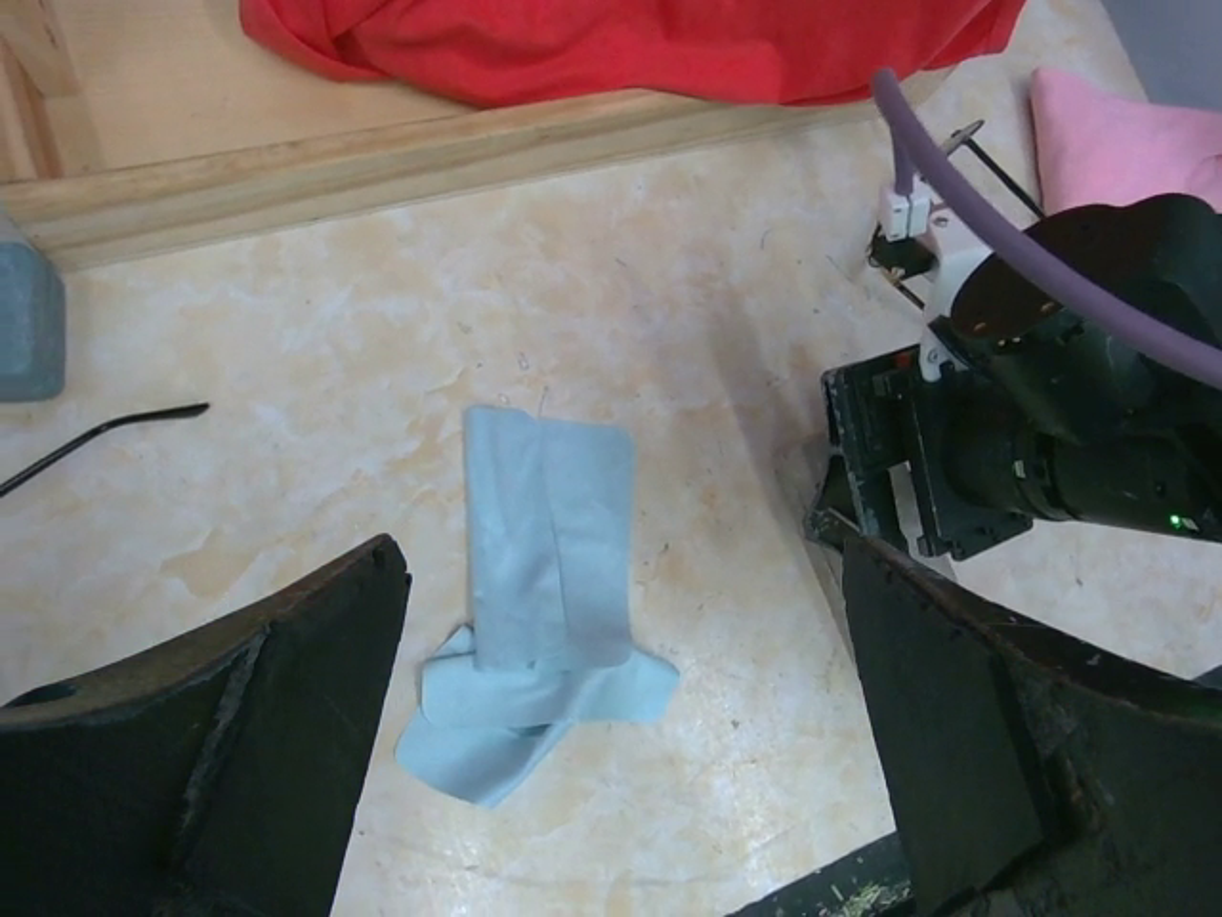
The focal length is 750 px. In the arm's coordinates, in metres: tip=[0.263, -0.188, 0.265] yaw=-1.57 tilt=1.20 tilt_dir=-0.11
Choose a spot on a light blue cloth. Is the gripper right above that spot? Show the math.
Light blue cloth: pixel (548, 660)
Where the gripper would land: (501, 644)
Gap right in the picture ≈ 0.023 m
Gap up in the picture ≈ -0.007 m
Picture right, in the arm's axes = (cos(yaw), sin(yaw)) = (cos(-1.57), sin(-1.57)) = (0.001, -1.000)
Picture up, in the arm's axes = (-sin(yaw), cos(yaw)) = (1.000, 0.001)
Move = gap right × picture right + gap up × picture up = 0.023 × (0.001, -1.000) + (-0.007) × (1.000, 0.001) = (-0.007, -0.023) m
Goal = tip + move = (0.263, -0.188) + (-0.007, -0.023) = (0.256, -0.211) m
Length of the move = √((-0.007)² + (-0.023)²) = 0.024 m
Lined up (within 0.02 m)? 0.024 ≥ 0.02, so no
